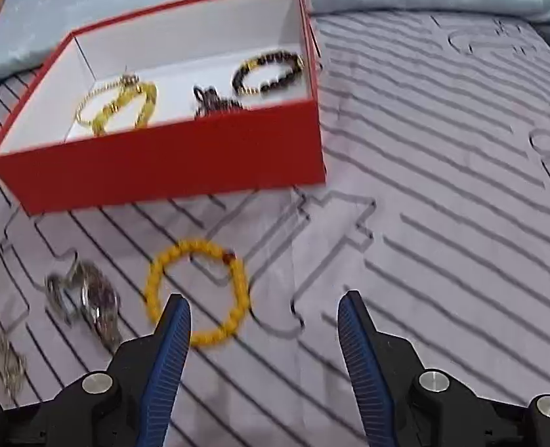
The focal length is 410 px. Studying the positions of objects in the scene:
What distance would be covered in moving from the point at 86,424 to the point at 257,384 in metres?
0.134

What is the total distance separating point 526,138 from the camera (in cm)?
24.3

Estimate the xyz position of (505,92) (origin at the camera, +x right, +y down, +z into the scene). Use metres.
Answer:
(0.184, -0.102, 0.275)

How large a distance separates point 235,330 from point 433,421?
14.6 cm

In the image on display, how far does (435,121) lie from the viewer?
0.267 m

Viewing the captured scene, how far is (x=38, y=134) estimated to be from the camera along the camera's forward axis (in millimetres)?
289

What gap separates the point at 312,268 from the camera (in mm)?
220

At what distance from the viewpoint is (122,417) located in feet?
0.231

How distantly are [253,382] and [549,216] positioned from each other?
0.641ft

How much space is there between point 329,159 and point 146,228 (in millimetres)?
126

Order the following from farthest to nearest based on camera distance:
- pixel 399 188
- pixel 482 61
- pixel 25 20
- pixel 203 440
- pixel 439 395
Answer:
pixel 25 20
pixel 482 61
pixel 399 188
pixel 203 440
pixel 439 395

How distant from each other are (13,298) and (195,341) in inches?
5.66

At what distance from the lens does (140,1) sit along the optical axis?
1.324 feet

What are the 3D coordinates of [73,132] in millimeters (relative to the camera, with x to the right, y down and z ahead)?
(-182, -81, 329)

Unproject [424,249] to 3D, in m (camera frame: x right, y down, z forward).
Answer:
(0.083, 0.015, 0.214)

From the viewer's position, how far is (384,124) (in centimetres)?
27.2

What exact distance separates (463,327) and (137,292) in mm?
181

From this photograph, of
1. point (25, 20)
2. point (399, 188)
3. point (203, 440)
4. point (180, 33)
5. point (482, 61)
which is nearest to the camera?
point (203, 440)

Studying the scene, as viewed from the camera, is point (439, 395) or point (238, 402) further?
point (238, 402)

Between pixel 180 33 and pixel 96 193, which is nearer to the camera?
pixel 96 193

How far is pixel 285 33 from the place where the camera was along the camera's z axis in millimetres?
344

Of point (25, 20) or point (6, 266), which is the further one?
point (25, 20)

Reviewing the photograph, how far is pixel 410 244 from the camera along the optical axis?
0.712ft
